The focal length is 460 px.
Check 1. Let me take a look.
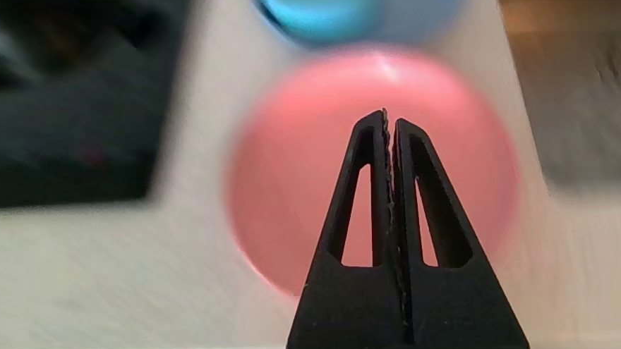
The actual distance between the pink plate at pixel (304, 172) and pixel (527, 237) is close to 16.7 cm.
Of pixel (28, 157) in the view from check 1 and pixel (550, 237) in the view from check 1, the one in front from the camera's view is pixel (550, 237) in the view from check 1.
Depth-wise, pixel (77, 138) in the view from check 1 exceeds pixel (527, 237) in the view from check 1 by 8.9 cm.
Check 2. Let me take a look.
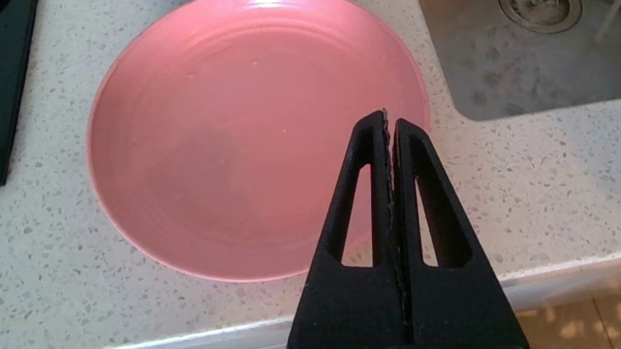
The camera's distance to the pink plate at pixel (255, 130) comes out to 30.2 cm.
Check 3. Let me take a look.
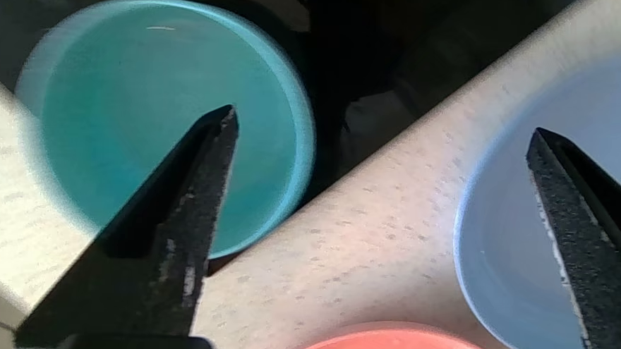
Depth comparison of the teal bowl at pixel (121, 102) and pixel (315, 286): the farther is pixel (315, 286).
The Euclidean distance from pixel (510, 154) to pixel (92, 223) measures 22.8 cm.
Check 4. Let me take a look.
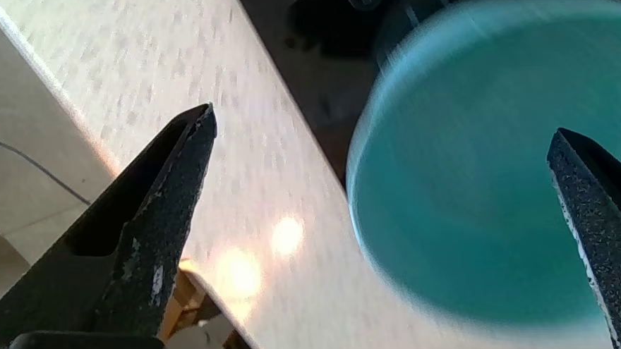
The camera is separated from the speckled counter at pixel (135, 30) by 19.2 cm.
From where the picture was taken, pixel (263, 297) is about 25.3 cm away.
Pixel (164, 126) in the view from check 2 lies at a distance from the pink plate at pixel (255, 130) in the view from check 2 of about 5.9 cm.
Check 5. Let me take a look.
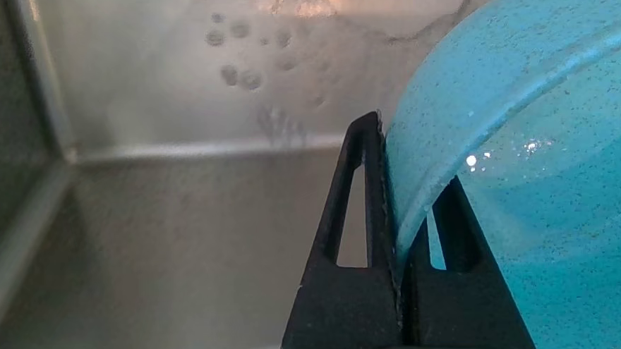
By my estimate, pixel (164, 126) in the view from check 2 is 30.3 cm from the camera.
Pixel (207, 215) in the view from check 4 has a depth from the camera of 23.2 cm.
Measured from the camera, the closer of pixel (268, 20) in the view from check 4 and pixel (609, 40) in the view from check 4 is pixel (609, 40) in the view from check 4.
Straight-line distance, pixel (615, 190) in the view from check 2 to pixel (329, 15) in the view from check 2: 21.9 cm.
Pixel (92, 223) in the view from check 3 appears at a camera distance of 24.9 cm.
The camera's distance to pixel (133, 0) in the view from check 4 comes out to 18.7 cm.
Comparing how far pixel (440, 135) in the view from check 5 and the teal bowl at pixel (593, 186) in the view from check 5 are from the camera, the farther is the teal bowl at pixel (593, 186) in the view from check 5.
